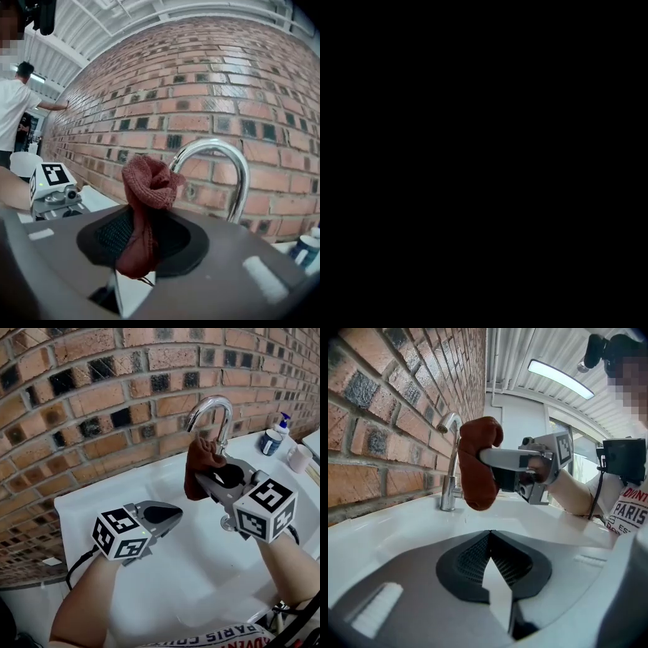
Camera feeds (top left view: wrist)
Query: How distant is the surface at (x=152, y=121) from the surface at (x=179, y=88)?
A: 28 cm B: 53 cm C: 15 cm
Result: C
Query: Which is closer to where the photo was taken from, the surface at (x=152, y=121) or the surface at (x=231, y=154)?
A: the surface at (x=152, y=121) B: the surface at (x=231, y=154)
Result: B
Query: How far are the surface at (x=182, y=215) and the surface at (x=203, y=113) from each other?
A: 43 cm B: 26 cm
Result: B
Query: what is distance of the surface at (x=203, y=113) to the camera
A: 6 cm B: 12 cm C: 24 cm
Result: C
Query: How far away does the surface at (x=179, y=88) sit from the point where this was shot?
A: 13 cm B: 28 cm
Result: B
